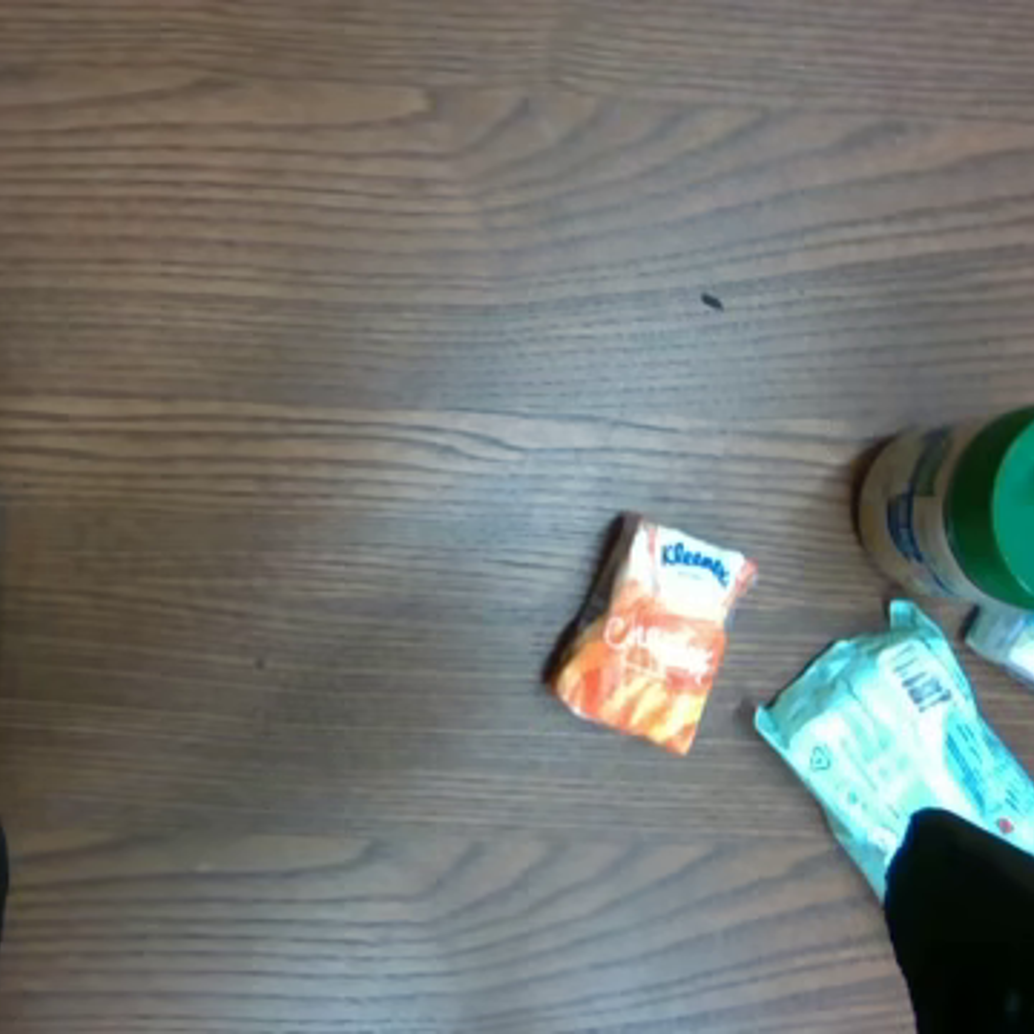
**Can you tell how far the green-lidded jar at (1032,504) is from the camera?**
Depth: 27.7 cm.

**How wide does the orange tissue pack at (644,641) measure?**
The orange tissue pack at (644,641): about 5.1 cm.

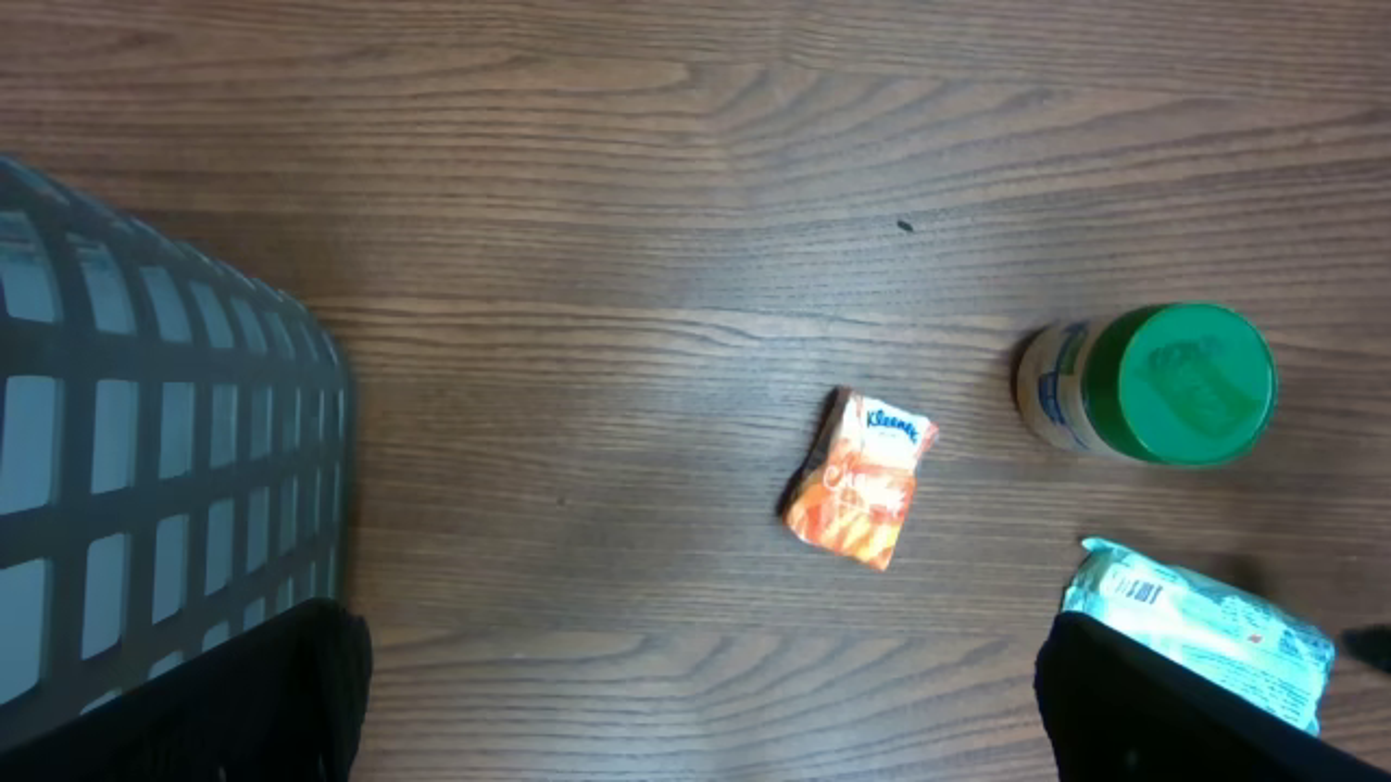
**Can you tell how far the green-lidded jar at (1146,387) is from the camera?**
Depth: 27.6 cm.

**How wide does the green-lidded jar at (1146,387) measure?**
The green-lidded jar at (1146,387): about 6.0 cm.

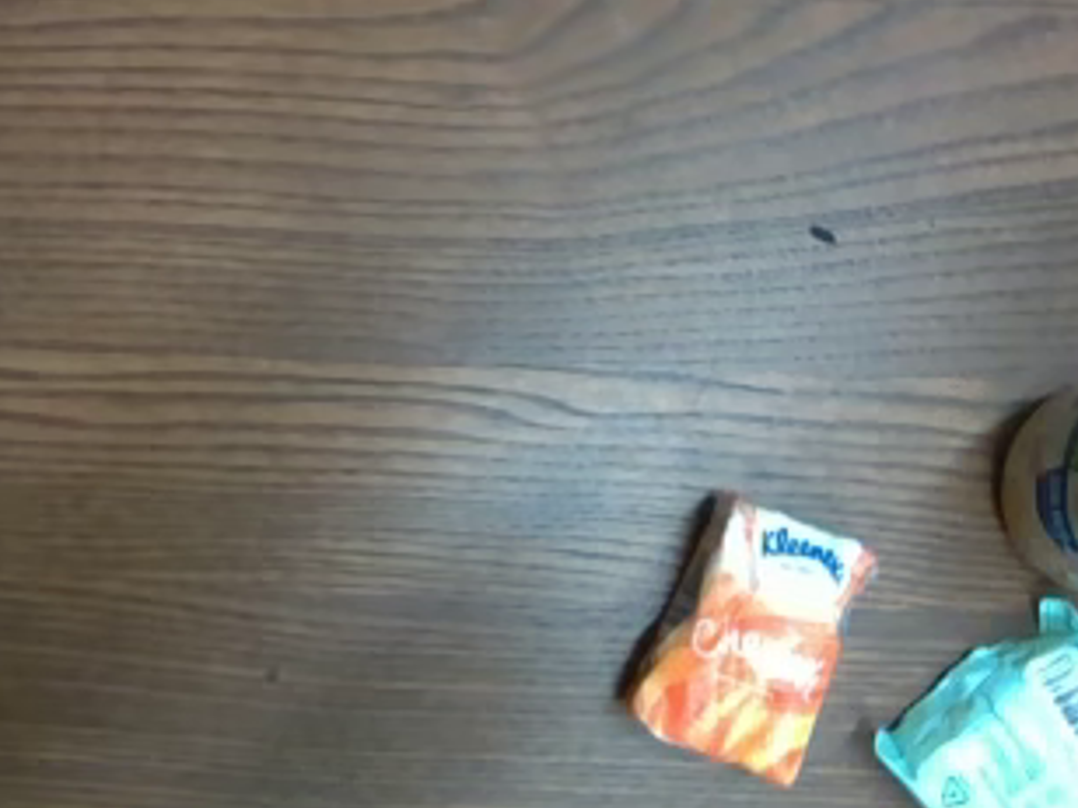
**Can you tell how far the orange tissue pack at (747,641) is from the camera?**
Depth: 32.6 cm.

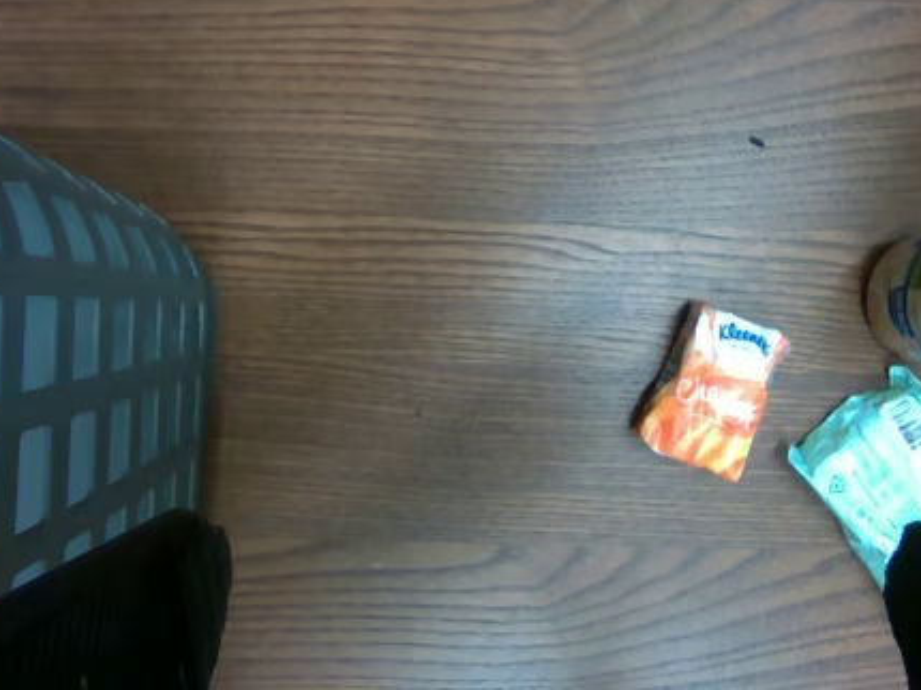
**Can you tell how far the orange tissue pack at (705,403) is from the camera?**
Depth: 32.6 cm.

